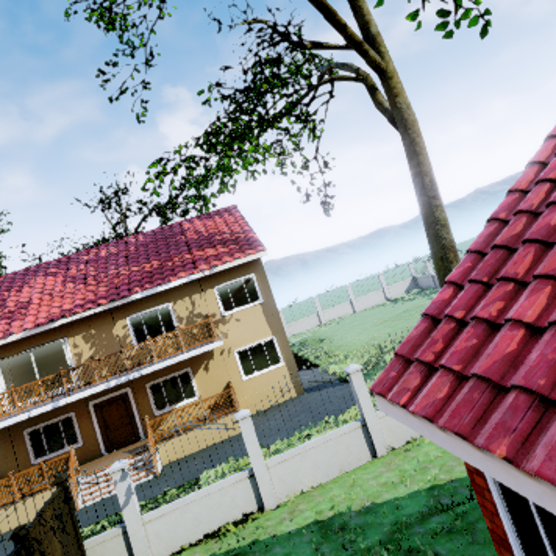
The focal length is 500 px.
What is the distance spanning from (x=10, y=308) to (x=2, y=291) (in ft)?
6.95

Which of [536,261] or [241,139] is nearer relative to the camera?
[536,261]

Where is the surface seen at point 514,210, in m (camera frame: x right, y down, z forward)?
(2.85, -0.84, 5.85)

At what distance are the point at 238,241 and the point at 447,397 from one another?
20482 mm

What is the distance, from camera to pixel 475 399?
4003 millimetres

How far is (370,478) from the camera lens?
12.8 m

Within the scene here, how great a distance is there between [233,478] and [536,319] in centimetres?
1086

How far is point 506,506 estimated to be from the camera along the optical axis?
5.20 meters

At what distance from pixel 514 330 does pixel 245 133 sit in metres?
19.1

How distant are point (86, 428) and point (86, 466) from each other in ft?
4.81

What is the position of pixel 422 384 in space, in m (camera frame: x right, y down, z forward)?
(1.41, 0.99, 5.02)

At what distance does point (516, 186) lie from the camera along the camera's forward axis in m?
6.03

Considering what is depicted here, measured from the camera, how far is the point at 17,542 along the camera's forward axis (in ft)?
32.3

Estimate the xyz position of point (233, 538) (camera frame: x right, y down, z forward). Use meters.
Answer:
(-0.98, 5.78, 12.56)

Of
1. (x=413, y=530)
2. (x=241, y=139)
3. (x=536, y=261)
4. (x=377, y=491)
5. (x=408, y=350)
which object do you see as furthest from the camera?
(x=241, y=139)

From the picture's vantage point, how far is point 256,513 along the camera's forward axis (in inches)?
522

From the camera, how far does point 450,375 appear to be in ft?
15.0

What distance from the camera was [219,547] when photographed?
40.6ft

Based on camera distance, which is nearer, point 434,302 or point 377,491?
point 434,302

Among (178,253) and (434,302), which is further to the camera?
(178,253)

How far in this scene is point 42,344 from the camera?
22.3 m

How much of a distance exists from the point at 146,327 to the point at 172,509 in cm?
1096

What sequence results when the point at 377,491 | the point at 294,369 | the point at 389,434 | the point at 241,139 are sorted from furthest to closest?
1. the point at 294,369
2. the point at 241,139
3. the point at 389,434
4. the point at 377,491
